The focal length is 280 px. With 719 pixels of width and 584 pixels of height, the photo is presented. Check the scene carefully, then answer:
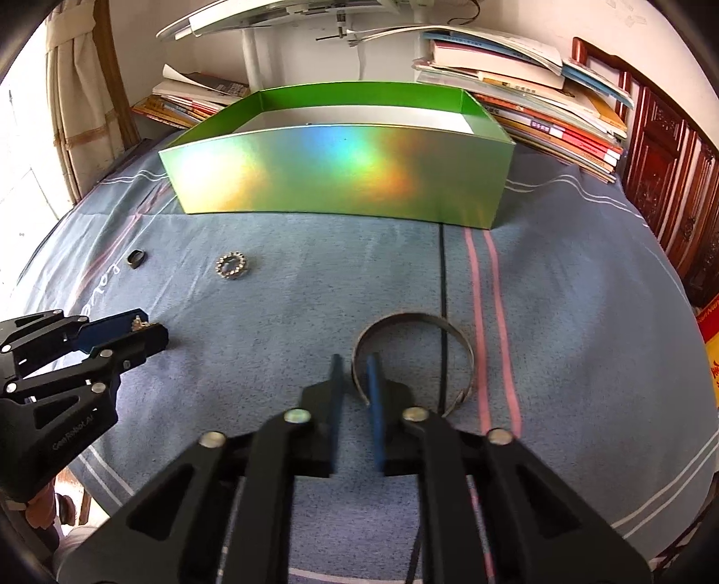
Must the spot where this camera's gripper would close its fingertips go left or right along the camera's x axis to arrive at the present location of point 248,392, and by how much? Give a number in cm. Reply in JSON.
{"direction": "left", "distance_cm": 5.5}

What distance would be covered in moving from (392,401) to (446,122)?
331mm

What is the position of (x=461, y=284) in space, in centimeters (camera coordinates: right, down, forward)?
(6.4, -0.4, 15.9)

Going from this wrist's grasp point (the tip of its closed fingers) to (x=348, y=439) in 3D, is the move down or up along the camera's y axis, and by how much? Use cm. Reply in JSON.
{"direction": "down", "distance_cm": 2.8}

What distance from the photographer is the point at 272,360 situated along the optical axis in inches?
5.33

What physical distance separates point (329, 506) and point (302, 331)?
0.090m

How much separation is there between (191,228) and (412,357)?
21.4cm

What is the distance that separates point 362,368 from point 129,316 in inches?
5.79

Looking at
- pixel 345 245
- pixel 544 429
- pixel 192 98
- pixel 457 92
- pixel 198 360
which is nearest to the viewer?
pixel 544 429

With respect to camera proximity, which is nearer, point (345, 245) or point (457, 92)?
point (345, 245)

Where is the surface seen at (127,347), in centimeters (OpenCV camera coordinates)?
(-12.0, 2.9, 10.6)

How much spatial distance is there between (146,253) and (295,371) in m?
0.191

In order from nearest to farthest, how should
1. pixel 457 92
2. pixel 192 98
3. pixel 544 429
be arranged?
1. pixel 544 429
2. pixel 457 92
3. pixel 192 98

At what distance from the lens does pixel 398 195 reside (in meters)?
0.181

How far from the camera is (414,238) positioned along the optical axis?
0.611ft

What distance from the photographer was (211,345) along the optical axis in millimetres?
141

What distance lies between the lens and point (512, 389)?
0.382 ft

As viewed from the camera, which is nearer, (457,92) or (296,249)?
(296,249)

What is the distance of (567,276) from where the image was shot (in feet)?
0.519

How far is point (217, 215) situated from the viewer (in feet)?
0.723

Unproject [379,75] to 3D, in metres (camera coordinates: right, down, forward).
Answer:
(0.050, -0.455, 0.449)

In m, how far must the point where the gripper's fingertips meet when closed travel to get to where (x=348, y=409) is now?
0.021

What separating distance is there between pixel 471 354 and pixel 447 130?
129 millimetres

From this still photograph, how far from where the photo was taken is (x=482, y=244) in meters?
0.178

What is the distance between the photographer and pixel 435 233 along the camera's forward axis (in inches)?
7.45

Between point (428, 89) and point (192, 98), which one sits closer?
point (428, 89)

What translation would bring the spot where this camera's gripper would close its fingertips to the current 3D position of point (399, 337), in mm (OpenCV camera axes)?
(21, -13, 11)
